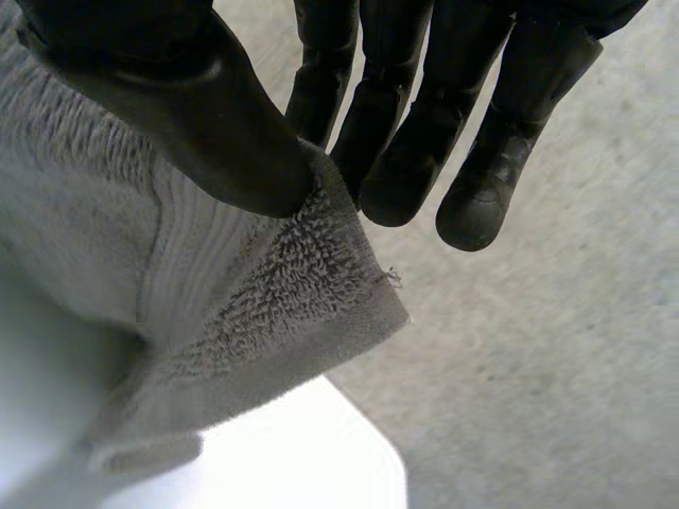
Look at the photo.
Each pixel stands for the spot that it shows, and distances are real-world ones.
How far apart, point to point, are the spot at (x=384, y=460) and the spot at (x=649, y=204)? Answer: About 57.8 cm
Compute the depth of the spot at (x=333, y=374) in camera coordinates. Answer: About 74.6 cm
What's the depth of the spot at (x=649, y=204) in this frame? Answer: About 63.5 cm
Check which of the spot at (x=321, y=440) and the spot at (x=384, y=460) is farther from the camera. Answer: The spot at (x=384, y=460)
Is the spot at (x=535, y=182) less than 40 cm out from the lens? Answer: No
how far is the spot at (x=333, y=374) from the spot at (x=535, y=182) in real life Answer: About 46.7 cm
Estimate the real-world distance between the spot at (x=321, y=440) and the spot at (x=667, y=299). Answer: About 57.4 cm
